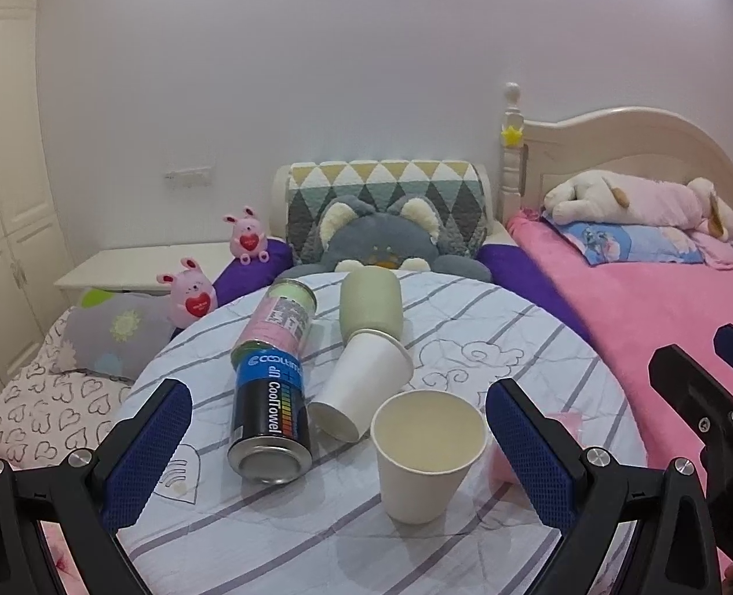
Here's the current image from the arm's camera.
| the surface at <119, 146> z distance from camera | 46.6 in |
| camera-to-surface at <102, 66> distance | 38.9 in |
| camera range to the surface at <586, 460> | 2.7 in |
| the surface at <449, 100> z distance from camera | 42.9 in |
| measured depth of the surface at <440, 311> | 18.8 in |
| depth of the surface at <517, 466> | 3.4 in |
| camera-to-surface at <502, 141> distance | 44.7 in |
